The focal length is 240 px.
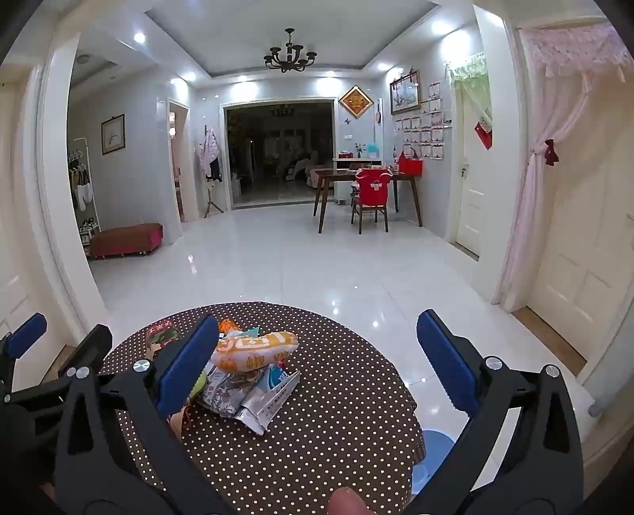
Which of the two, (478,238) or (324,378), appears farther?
(478,238)

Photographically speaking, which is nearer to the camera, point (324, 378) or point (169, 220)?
point (324, 378)

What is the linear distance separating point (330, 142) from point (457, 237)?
11.768 feet

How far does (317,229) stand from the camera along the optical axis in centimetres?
331.8

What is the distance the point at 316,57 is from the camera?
3.144m

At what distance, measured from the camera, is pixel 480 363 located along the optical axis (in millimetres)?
67

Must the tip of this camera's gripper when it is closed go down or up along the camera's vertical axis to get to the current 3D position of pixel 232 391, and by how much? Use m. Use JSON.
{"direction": "down", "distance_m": 0.162}

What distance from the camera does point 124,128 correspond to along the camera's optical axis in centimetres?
228.7

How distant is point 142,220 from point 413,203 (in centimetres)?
395.8

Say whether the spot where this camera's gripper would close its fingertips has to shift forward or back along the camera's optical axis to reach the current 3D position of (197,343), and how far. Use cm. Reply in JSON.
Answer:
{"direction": "back", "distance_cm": 4.1}

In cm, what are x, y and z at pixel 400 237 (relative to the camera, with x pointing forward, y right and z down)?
(292.8, 100.6, -9.3)

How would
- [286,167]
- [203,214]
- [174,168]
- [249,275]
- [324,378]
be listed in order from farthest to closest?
[286,167], [203,214], [174,168], [249,275], [324,378]

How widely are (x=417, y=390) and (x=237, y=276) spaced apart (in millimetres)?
1740

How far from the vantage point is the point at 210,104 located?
3761 mm

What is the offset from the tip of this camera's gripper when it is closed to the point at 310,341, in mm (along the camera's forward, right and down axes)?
(312, -19, 145)

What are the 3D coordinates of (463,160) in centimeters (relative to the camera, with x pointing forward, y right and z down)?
(235.3, 164.8, -97.4)

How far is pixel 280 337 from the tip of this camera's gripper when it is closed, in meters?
0.214

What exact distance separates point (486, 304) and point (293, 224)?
2700 millimetres

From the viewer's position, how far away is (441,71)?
6.981 feet

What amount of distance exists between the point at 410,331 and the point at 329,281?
827mm

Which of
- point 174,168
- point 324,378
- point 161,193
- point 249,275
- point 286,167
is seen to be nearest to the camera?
point 324,378

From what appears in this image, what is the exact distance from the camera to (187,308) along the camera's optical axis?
1.655 metres

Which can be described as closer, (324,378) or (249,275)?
(324,378)

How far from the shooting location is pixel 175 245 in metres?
2.959

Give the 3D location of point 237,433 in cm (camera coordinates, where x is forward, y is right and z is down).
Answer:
(25.1, -11.4, 26.1)

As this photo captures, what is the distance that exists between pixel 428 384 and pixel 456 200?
225.0cm

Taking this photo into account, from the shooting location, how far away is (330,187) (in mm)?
5079
